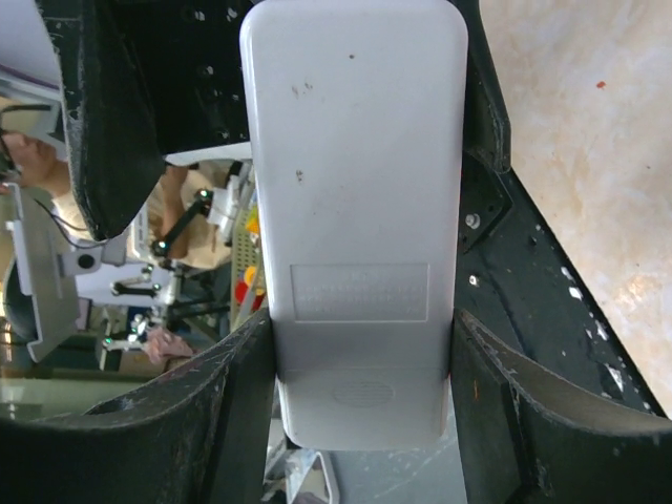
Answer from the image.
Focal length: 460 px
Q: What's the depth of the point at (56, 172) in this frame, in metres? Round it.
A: 1.36 m.
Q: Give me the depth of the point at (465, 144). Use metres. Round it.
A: 0.12 m.
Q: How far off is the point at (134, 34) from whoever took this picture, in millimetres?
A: 152 mm.
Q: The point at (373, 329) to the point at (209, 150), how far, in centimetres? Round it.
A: 10 cm.
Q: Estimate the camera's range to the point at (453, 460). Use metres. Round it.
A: 0.38 m.
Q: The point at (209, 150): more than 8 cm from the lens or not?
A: Yes.
